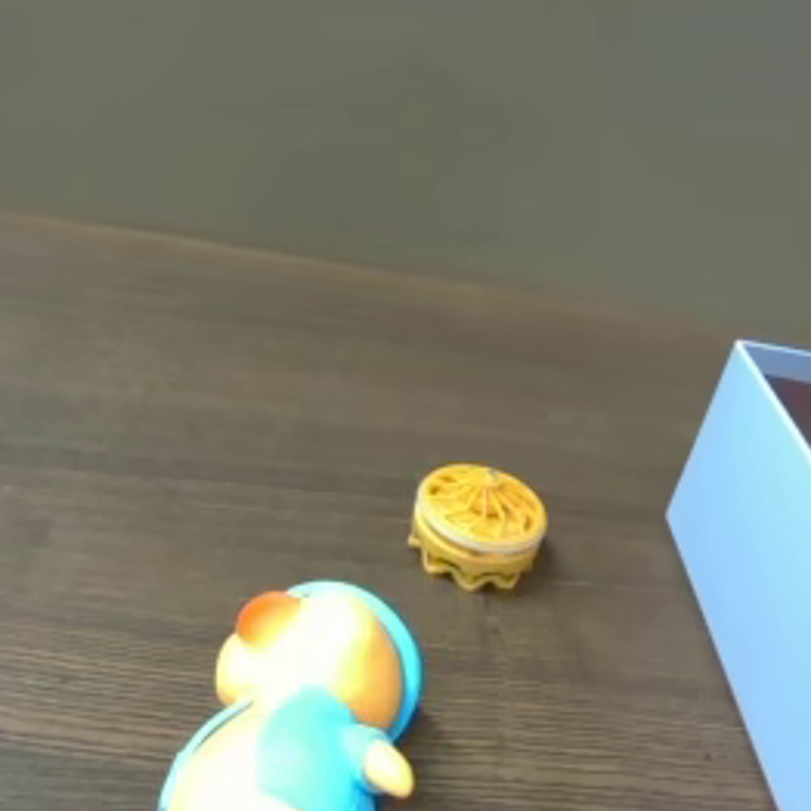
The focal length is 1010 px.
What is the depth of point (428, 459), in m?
0.453
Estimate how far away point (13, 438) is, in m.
0.408
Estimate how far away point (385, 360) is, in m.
0.524
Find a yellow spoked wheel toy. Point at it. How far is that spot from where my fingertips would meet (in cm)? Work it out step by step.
Where the fingertips would meet: at (389, 732), depth ≈ 9.5 cm
Yellow spoked wheel toy: at (478, 512), depth ≈ 38.4 cm
Ahead = object depth - fingertip depth = 38.4 - 9.5 = 28.9 cm
Right of the fingertips ≈ 3.1 cm
Down from the fingertips ≈ 1.8 cm
Total distance = √(ahead² + right² + down²) = √(28.9² + 3.1² + 1.8²) = 29.1 cm
